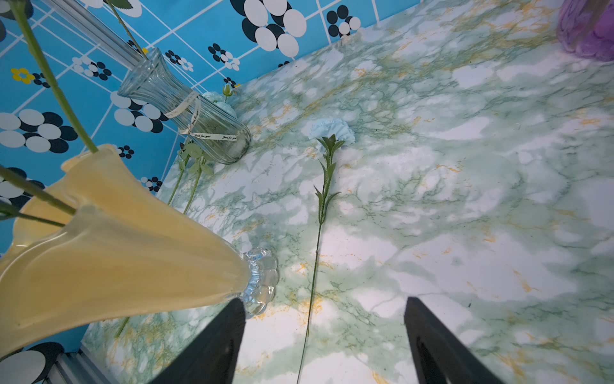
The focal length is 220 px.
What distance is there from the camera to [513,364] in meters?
0.17

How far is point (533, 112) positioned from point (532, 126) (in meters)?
0.02

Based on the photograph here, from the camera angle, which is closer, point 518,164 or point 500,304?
point 500,304

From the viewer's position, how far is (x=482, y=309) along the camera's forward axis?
190mm

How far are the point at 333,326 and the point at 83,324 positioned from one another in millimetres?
210

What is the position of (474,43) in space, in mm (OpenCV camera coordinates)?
(236, -206, 326)

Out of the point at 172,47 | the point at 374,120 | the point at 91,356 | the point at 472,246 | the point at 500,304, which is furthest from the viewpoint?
the point at 172,47

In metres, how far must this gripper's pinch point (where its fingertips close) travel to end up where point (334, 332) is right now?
0.17

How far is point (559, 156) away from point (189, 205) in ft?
2.00

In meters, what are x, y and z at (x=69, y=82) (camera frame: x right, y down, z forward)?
(-0.653, -0.256, 0.560)

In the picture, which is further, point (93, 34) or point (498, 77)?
point (93, 34)

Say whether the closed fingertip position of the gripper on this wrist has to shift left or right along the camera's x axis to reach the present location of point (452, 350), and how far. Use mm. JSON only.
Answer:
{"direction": "right", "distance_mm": 40}

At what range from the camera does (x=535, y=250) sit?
191 millimetres

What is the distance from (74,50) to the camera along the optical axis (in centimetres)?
56.6

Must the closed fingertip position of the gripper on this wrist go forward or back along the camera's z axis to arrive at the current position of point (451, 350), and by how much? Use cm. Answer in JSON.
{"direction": "back", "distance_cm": 3.0}

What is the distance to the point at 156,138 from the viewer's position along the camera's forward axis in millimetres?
717

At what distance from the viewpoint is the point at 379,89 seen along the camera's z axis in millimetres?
375

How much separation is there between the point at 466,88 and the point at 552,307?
0.25 meters

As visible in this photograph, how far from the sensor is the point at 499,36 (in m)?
0.31

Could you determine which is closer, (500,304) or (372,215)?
(500,304)

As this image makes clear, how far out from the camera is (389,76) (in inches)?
14.85

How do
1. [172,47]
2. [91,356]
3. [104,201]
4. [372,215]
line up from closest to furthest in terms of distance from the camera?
[104,201], [372,215], [91,356], [172,47]

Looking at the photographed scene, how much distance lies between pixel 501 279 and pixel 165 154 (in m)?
0.90

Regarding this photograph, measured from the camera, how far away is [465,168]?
0.820 feet

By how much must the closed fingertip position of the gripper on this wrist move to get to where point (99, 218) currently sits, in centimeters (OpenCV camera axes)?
(-14.4, -3.2, 4.4)

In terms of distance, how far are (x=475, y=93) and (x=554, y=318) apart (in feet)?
0.81

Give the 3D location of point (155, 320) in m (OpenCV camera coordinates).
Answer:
(-0.289, 0.219, 0.378)
